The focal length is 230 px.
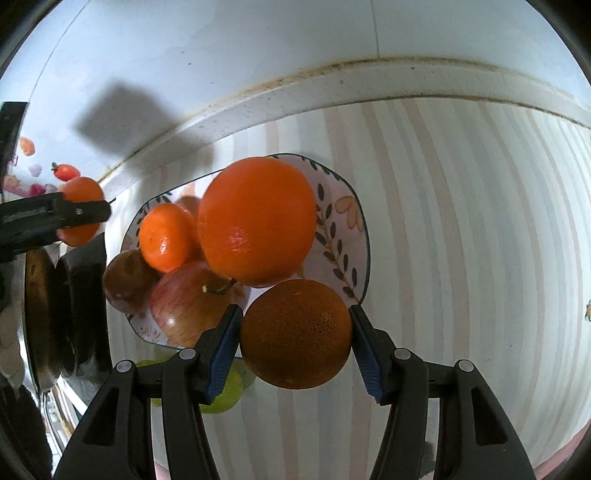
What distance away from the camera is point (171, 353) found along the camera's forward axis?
0.209m

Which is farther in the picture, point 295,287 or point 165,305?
point 165,305

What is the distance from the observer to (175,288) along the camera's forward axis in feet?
0.455

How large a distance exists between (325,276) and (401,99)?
19.3cm

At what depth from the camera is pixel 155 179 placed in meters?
0.262

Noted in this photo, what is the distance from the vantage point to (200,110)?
0.196m

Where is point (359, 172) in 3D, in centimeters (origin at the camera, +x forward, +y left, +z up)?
(17.8, -5.5, 6.5)

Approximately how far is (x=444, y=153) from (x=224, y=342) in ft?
0.709

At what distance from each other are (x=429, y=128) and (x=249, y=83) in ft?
0.577

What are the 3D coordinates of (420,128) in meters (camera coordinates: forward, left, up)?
(0.165, -0.118, 0.114)

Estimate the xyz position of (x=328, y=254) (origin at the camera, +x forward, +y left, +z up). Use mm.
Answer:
(165, -26, -3)

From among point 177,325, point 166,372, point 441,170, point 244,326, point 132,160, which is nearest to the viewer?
point 166,372

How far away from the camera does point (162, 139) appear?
0.216m

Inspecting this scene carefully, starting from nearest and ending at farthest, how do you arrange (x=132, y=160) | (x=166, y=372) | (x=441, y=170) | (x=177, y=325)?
(x=166, y=372)
(x=177, y=325)
(x=441, y=170)
(x=132, y=160)

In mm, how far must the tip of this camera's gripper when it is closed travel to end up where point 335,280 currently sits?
43

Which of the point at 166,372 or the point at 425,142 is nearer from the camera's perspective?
the point at 166,372

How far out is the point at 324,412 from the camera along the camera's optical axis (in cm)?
15.3

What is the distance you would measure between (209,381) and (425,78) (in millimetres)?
276

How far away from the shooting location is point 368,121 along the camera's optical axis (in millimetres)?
182

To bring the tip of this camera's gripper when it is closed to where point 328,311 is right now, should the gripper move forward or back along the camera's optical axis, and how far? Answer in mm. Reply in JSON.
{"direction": "back", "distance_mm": 36}

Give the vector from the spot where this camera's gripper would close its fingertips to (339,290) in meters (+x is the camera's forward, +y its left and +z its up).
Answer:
(0.023, -0.030, 0.010)

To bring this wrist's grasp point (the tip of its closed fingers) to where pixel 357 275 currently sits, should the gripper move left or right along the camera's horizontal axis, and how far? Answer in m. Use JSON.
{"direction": "right", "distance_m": 0.040}

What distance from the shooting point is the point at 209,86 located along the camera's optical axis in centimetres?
16.7

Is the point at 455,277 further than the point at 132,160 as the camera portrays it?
No

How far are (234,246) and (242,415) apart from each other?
6.79 inches

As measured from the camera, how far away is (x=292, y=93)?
0.588 feet

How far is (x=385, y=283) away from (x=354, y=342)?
7.4cm
